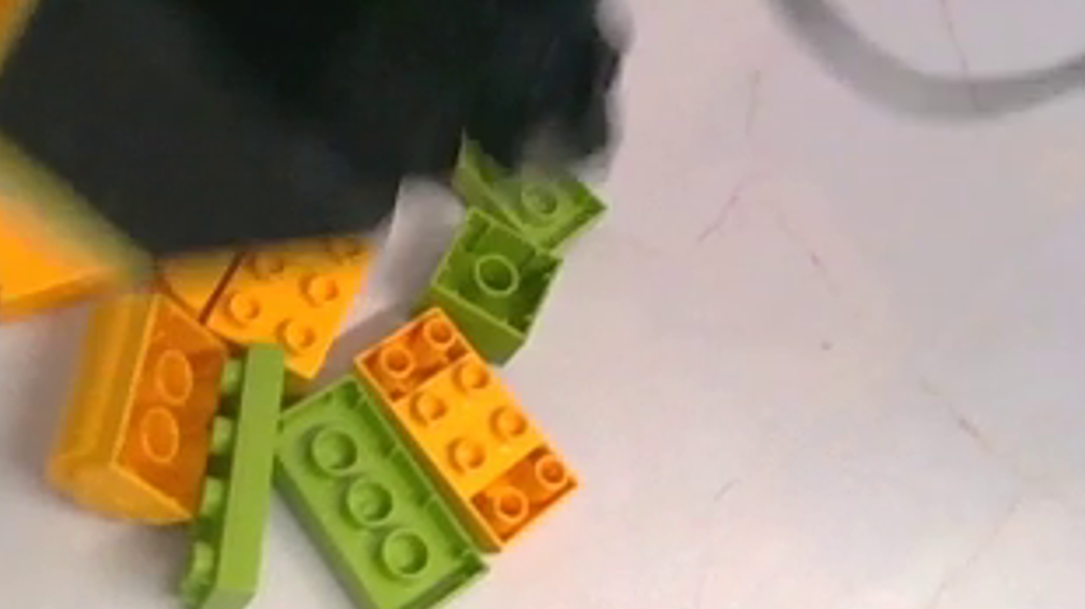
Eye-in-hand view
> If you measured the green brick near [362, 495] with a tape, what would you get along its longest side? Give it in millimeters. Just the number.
62
